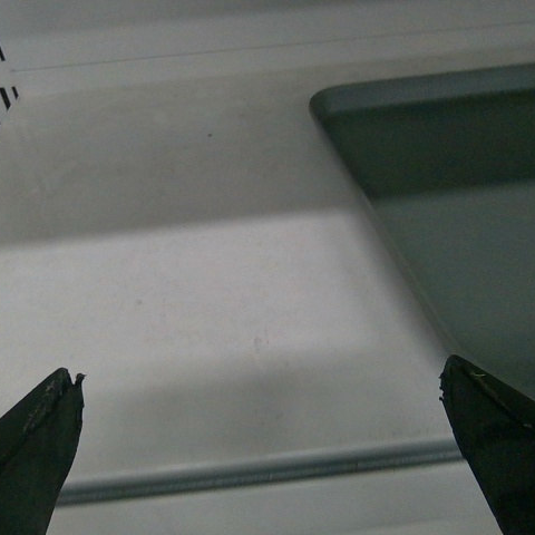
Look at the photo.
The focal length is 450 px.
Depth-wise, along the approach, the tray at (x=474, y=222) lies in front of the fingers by 5.8 inches.
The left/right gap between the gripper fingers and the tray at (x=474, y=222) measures 5.3 inches to the right.
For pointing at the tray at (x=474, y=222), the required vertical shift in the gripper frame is down.
